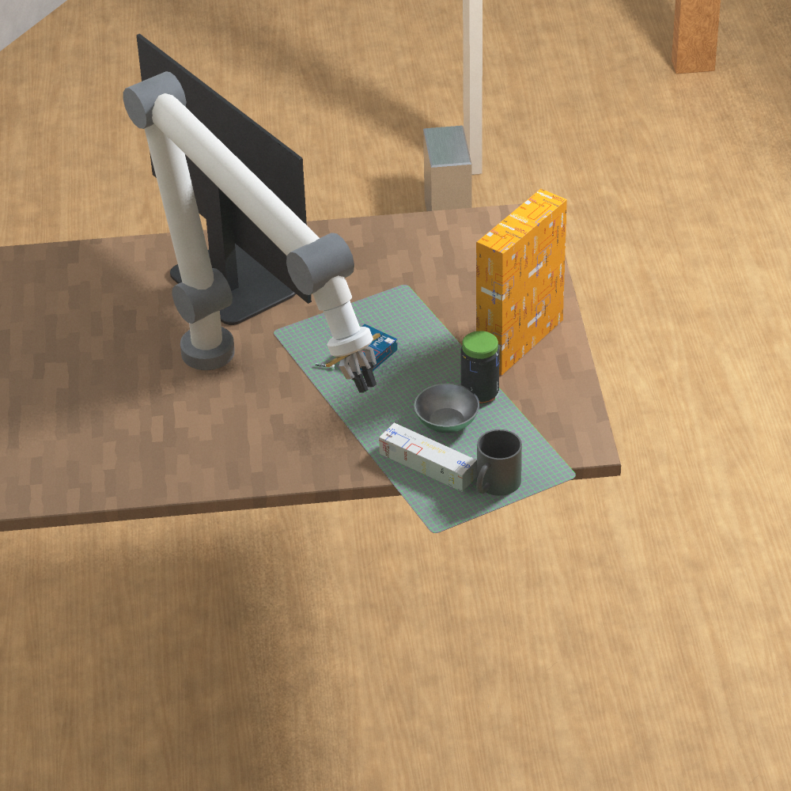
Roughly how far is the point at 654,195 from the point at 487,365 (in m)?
2.022

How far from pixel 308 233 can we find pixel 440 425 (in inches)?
19.51

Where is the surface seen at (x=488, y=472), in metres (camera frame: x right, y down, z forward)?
(0.159, 0.132, 3.884)

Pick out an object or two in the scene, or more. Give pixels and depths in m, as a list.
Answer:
- mug [498, 463]: 3.862 m

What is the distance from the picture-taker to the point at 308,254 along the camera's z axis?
11.917 feet

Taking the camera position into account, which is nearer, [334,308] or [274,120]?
[334,308]

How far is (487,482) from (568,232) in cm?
201.7

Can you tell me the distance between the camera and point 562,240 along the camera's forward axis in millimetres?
4131

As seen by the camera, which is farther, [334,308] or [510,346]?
[510,346]

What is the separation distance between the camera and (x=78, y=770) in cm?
452.4

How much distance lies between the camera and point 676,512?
16.523ft

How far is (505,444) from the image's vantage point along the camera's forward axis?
3931mm

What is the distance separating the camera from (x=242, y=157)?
4104 millimetres

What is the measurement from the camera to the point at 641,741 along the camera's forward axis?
14.918ft

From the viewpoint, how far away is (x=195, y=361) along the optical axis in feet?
13.679

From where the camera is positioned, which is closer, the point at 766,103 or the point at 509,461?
the point at 509,461

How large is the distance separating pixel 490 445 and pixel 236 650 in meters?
1.063

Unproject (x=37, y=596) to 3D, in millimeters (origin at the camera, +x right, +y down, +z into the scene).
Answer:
(-772, 434, 4888)
